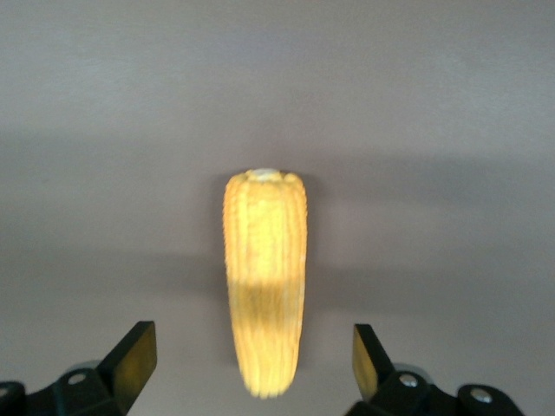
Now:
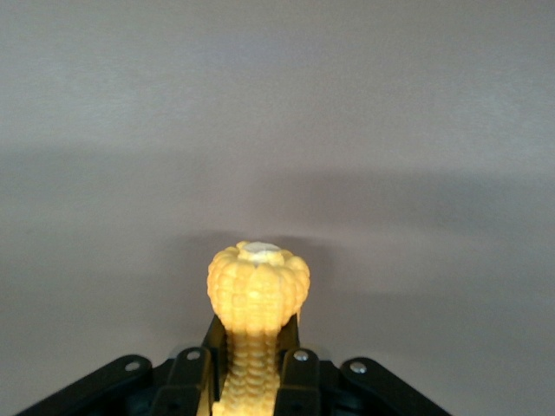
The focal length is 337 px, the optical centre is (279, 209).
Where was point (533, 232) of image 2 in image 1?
[480, 175]
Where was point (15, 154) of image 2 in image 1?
[23, 113]
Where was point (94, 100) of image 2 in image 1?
[94, 62]
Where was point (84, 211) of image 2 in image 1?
[89, 163]
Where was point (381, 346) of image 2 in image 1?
[352, 277]
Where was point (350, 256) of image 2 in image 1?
[324, 199]
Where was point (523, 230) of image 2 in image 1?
[471, 173]
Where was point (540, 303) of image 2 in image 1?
[486, 237]
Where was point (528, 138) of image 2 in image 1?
[475, 91]
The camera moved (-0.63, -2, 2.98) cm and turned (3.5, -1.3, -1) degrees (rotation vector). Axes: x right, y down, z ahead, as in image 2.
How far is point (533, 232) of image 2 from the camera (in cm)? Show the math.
Same point in image 1: (480, 175)
Lens distortion: small
With the camera's turn undone = (480, 175) rotated by (-3.5, 1.3, 1) degrees = (490, 199)
Disparity in x = 490 - 533 = -43 px
Pixels from centre = 490 - 279 = 211 px
Depth = (focal length × move right - pixels from centre × move ahead) / disparity = (337 × (-0.63) - 211 × 2.98) / (-43) = (-212.31 - 628.78) / (-43) = -841.09 / (-43) = 19.6 cm
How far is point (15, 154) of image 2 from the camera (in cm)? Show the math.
Same point in image 1: (23, 113)
Lens distortion: small
With the camera's turn undone = (23, 113) rotated by (-3.5, 1.3, 1) degrees = (40, 132)
Disparity in x = 40 - 15 = 25 px
Pixels from centre = 40 - 279 = -239 px
Depth = (focal length × move right - pixels from centre × move ahead) / disparity = (337 × (-0.63) - (-239) × 2.98) / 25 = (-212.31 - (-712.22)) / 25 = 499.91 / 25 = 20.0 cm
